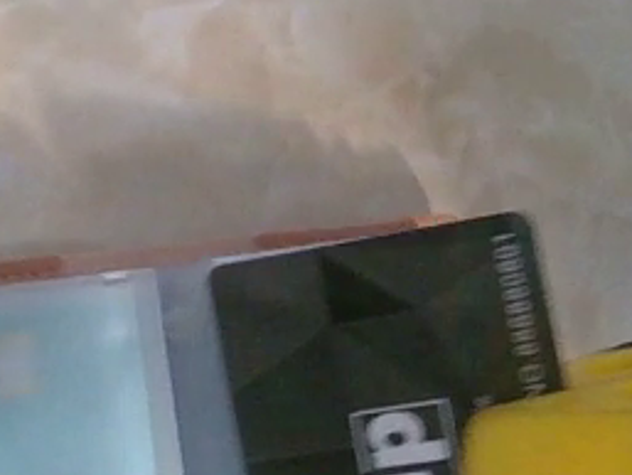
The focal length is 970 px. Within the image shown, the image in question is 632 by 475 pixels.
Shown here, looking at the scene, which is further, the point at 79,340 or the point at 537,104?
the point at 537,104

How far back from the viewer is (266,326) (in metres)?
0.163

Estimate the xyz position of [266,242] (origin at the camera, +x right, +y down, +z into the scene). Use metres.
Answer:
(-0.011, 0.001, 0.211)

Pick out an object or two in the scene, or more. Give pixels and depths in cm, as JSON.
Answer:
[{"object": "black card", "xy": [360, 399], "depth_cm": 16.2}]

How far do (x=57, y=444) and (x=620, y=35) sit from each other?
201mm

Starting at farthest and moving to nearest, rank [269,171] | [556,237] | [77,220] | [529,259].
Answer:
[556,237] > [269,171] > [77,220] > [529,259]

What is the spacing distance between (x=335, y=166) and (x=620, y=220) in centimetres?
9.5

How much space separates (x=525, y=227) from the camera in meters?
0.161

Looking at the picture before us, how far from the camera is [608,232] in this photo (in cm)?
27.5

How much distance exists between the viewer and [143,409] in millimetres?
180

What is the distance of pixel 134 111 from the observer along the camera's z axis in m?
0.196

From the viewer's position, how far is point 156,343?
18.3 cm

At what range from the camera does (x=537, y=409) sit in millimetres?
154

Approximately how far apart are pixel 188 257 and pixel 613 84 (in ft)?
0.477

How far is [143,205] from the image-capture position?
0.639 feet

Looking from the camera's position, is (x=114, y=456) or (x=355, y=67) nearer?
(x=114, y=456)

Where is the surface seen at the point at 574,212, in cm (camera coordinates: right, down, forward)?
(6.6, -0.7, 26.9)
